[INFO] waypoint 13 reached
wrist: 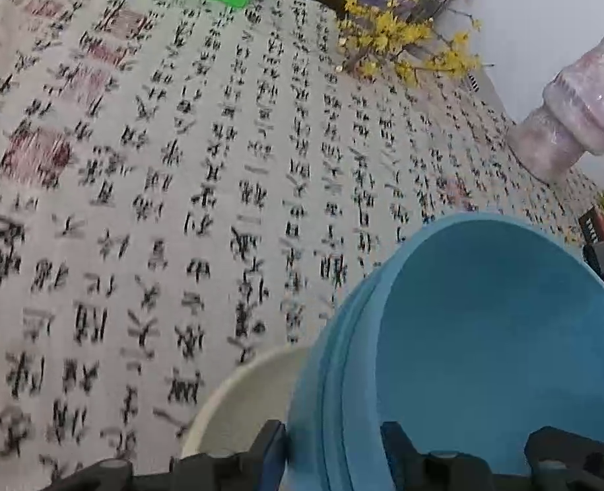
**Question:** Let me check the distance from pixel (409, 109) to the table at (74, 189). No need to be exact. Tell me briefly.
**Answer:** Best guess: 434 millimetres.

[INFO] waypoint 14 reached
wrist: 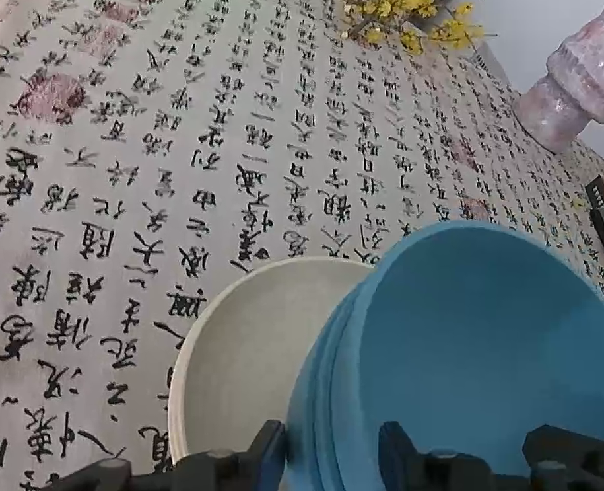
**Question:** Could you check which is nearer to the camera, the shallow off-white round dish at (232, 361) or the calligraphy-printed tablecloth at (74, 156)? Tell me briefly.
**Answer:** Pretty sure it's the shallow off-white round dish.

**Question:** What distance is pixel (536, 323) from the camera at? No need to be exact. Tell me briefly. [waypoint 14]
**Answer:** That's 197 millimetres.

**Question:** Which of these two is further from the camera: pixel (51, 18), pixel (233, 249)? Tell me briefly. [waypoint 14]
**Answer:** Looks like pixel (51, 18).

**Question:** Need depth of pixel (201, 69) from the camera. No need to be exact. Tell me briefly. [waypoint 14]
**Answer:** The camera is 393 millimetres from pixel (201, 69).

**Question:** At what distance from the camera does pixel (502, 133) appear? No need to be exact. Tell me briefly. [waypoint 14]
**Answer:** Close to 632 millimetres.

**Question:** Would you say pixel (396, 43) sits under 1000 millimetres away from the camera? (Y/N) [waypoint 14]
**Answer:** Y

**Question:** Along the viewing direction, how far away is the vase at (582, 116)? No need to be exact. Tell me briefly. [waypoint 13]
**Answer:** Its depth is about 608 millimetres.

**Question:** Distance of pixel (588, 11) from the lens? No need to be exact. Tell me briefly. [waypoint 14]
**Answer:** I'd estimate 1160 millimetres.

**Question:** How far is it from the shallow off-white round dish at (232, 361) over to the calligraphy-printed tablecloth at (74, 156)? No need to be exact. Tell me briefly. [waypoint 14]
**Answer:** Around 164 millimetres.

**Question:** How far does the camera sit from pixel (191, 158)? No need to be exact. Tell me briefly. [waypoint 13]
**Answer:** Approximately 354 millimetres.

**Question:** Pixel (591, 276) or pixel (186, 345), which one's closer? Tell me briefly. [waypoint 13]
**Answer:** Pixel (591, 276) is closer.

